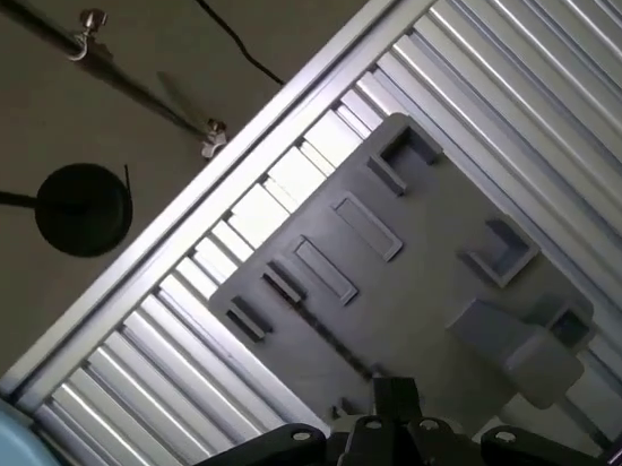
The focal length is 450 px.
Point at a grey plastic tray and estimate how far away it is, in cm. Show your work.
Position in the image: (350, 296)
Endpoints: (302, 206), (502, 403)
Apparent size = sqrt((502 - 302)^2 + (403 - 206)^2) = 281 px
Real size ≈ 21.4 cm
Depth = focal length * real size / apparent size = 450 * 21.4 / 281 = 34.3 cm
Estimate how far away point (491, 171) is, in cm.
34.0
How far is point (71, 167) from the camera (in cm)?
110.5
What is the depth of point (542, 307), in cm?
32.3
